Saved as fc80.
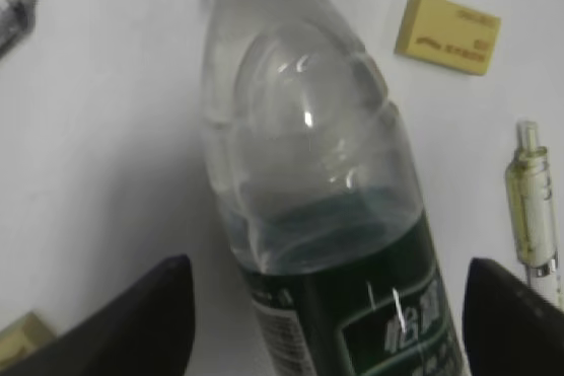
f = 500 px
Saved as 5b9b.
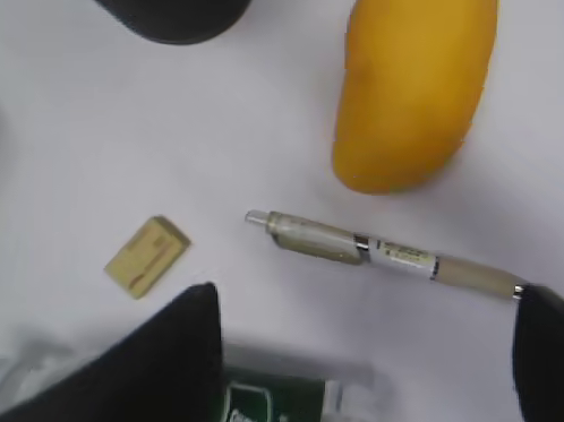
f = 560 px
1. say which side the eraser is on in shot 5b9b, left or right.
left
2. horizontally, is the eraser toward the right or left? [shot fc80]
right
